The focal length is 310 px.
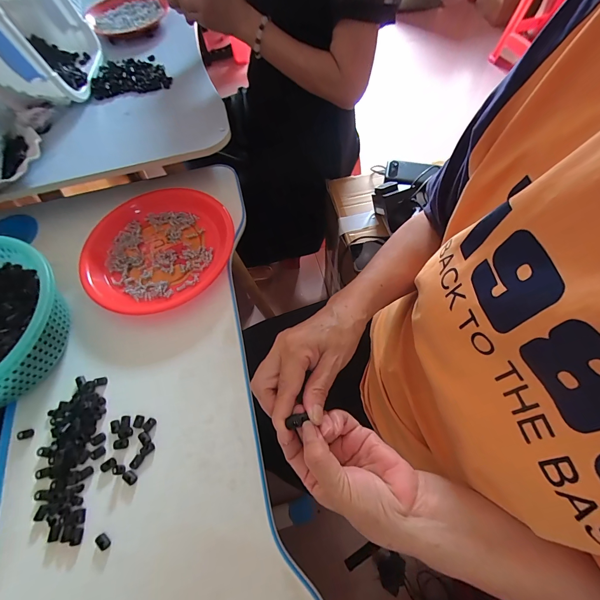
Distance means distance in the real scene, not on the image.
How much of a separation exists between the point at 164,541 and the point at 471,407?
341 mm

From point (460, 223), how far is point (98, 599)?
1.677ft

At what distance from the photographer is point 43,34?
720mm

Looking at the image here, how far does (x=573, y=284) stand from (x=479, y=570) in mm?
213

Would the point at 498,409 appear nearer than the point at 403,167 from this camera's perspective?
Yes

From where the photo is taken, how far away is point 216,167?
0.586 metres

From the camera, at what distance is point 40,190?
51.4 centimetres

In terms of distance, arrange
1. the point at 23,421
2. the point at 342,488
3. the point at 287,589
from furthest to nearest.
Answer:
the point at 23,421 → the point at 287,589 → the point at 342,488

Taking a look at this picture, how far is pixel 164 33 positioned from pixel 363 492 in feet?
3.435

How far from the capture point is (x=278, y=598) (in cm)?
30.5

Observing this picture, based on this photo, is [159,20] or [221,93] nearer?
[159,20]

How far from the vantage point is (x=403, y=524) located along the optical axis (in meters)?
0.226

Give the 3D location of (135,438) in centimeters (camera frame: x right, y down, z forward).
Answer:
(-19.7, 16.6, 37.3)

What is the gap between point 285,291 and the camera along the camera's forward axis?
1210mm

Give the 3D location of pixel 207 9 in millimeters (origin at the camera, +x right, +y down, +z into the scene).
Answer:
(-164, -518, 553)

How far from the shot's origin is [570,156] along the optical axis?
6.68 inches

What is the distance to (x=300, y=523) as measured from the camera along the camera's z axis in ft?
2.748

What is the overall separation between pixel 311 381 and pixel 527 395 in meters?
0.153

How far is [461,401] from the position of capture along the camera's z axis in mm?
244

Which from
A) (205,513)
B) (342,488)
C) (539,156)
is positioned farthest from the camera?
(205,513)

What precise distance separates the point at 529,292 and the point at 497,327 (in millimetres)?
30

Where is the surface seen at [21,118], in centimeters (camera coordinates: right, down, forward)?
(-51.2, -33.4, 57.3)

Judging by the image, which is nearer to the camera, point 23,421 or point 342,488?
point 342,488
